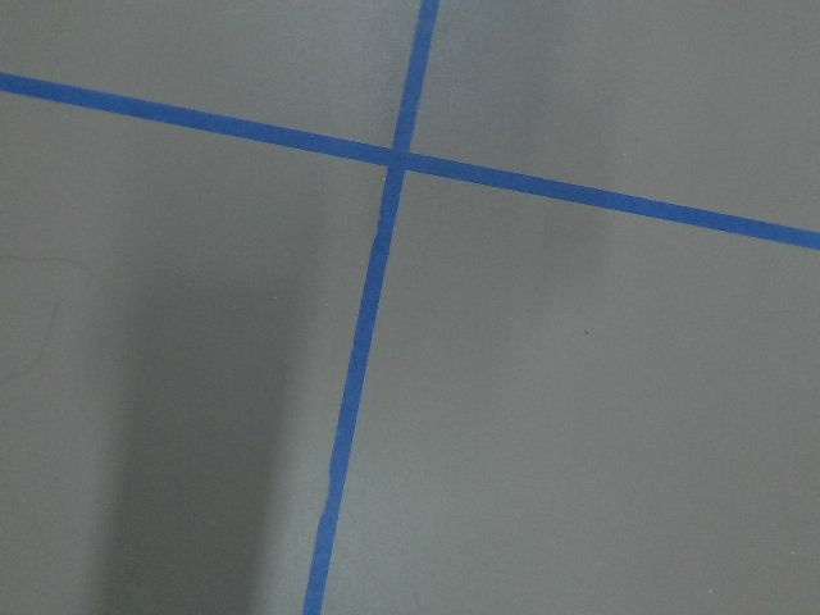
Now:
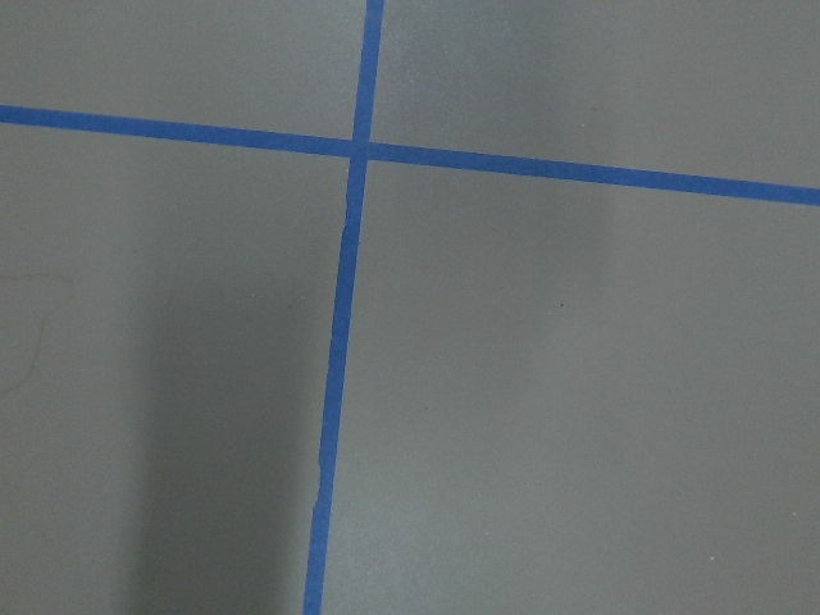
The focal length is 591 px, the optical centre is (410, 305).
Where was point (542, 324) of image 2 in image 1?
[564, 351]
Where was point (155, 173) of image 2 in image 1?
[185, 163]
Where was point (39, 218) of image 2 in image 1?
[59, 198]
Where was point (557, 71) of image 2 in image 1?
[603, 98]
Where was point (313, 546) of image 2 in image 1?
[316, 555]
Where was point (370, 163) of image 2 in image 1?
[408, 173]
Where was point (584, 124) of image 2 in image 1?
[624, 155]
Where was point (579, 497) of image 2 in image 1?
[585, 525]
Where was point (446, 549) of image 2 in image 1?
[450, 567]
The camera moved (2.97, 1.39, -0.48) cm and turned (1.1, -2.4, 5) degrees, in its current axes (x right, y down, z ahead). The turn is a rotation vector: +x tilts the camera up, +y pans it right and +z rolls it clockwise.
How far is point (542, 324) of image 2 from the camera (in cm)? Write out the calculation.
Match in image 1: (564, 351)
Lens distortion: small
Corrected for the turn = (564, 351) rotated by (-1.1, 2.4, -5) degrees = (595, 348)
Disparity in x = 595 − 542 = 53 px
Pixels from centre = 595 − 410 = 185 px
Depth = (focal length × move right − pixels from centre × move ahead) / disparity = (591 × 2.97 − 185 × (-0.48)) / 53 = (1755.27 − (-88.8)) / 53 = 1844.07 / 53 = 34.8 cm
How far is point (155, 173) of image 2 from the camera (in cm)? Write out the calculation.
Match in image 1: (185, 163)
Lens distortion: small
Corrected for the turn = (185, 163) rotated by (-1.1, 2.4, -5) degrees = (203, 196)
Disparity in x = 203 − 155 = 48 px
Pixels from centre = 203 − 410 = -207 px
Depth = (focal length × move right − pixels from centre × move ahead) / disparity = (591 × 2.97 − (-207) × (-0.48)) / 48 = (1755.27 − 99.36) / 48 = 1655.91 / 48 = 34.5 cm
